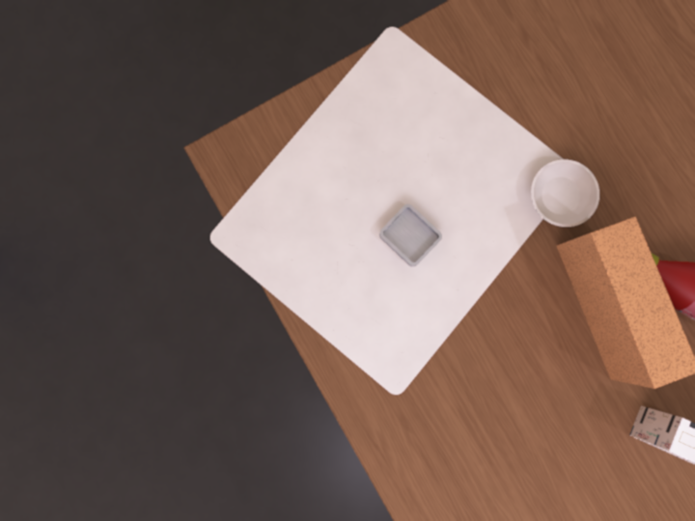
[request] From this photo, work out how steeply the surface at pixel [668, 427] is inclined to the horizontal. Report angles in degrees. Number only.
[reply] 90
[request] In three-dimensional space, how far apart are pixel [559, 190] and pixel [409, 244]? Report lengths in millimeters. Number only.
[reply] 226
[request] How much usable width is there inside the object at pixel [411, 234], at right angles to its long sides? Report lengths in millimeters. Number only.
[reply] 53
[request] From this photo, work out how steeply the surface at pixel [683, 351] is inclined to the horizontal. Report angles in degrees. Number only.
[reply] 0
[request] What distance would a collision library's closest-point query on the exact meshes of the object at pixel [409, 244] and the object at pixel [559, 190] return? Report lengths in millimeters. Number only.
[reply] 133
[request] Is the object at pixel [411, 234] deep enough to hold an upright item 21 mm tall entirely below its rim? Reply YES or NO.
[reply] NO.
